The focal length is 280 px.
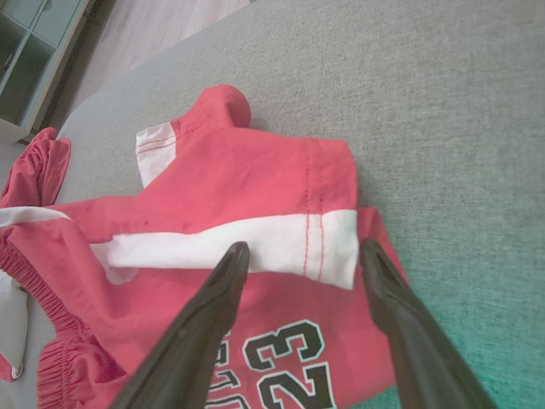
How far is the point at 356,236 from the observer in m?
0.10

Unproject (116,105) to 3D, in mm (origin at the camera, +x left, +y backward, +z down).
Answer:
(197, -380, -124)

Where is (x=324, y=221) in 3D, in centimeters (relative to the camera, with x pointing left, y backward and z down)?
(-1.8, -9.5, 0.6)

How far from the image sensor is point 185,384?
2.37 inches

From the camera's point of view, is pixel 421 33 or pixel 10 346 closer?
pixel 421 33

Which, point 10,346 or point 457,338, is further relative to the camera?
point 10,346

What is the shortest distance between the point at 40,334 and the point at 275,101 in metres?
0.35

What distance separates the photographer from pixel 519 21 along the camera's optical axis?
0.12 meters

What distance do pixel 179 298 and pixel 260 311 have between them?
45mm

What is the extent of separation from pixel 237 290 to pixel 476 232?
0.301 feet

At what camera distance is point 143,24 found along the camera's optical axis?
5.251 ft

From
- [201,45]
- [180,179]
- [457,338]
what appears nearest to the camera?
[457,338]

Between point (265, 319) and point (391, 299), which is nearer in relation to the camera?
point (391, 299)

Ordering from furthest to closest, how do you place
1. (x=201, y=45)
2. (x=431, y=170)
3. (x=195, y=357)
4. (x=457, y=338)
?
(x=201, y=45)
(x=431, y=170)
(x=457, y=338)
(x=195, y=357)

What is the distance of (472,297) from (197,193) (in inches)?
4.80

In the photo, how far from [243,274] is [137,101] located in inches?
12.43

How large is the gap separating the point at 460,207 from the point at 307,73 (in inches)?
4.95

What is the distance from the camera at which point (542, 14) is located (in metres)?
0.11

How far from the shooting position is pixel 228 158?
4.87 inches

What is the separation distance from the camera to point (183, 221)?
13.7 cm

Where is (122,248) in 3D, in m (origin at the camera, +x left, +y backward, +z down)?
(0.080, -0.156, 0.024)

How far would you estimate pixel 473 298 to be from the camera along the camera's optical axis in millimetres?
93

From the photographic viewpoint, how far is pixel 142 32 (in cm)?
157.2
